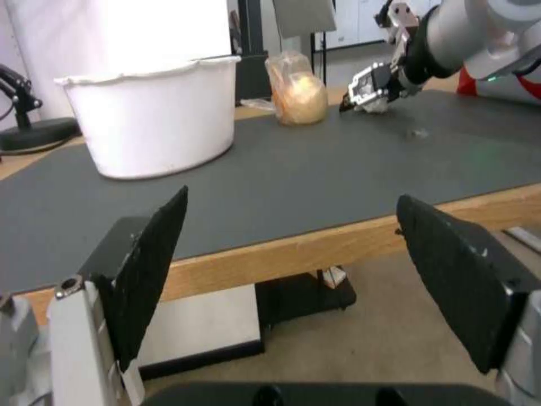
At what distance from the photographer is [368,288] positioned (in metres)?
1.37

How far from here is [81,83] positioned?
28.8 centimetres

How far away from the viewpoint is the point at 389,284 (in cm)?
138.2

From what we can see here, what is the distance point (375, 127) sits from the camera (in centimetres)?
42.7

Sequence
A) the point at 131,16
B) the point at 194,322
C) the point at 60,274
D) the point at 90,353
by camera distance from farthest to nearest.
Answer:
the point at 194,322, the point at 131,16, the point at 60,274, the point at 90,353

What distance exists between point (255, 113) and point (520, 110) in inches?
17.98

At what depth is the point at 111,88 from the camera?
285mm

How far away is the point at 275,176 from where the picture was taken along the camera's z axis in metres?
0.32

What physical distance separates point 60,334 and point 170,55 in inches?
31.77

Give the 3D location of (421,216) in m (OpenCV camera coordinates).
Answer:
(0.061, 0.004, 0.110)

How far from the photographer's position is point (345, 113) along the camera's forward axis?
51.1cm

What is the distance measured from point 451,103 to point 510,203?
307 millimetres

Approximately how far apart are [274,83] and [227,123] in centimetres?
11.8

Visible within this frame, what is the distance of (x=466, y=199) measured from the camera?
24.2 centimetres

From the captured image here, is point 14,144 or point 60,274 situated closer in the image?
point 60,274

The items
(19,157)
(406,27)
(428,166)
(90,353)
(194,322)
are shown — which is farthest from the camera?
(194,322)

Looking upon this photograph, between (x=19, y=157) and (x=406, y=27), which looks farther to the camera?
(x=19, y=157)

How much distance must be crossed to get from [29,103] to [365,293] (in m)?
1.35

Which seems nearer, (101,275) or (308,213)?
(101,275)

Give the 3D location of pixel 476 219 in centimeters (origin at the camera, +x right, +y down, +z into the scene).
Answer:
(18.2, 1.1, 24.2)

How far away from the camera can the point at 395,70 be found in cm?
42.1

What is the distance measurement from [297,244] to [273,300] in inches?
43.32

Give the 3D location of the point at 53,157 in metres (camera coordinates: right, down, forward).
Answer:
(-0.376, -0.059, 0.471)
